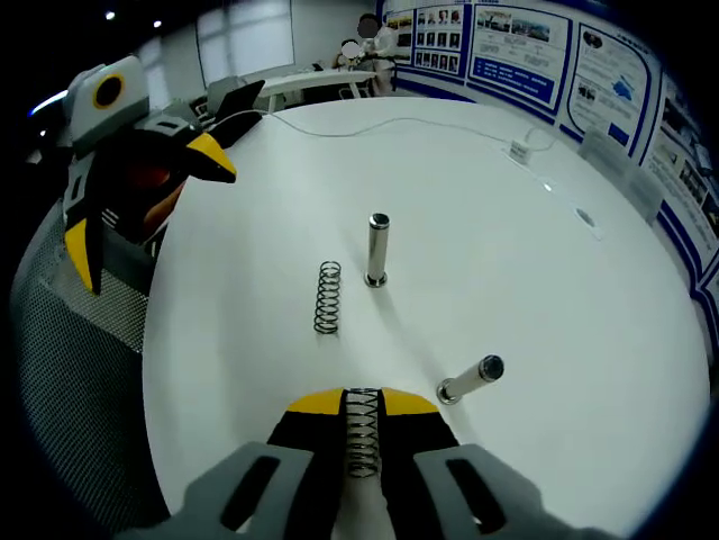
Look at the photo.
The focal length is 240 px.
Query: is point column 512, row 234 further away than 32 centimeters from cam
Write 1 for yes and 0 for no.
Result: 0
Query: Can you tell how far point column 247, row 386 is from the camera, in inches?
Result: It's roughly 5.0 inches from the lens.
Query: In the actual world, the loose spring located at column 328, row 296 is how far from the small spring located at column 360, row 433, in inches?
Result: Somewhere around 3.8 inches.
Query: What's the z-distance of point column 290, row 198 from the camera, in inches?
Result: Looks like 9.6 inches.
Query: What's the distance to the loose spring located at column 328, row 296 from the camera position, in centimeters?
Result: 17.0 centimeters.
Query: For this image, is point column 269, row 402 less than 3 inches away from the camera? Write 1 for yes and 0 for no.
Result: 0
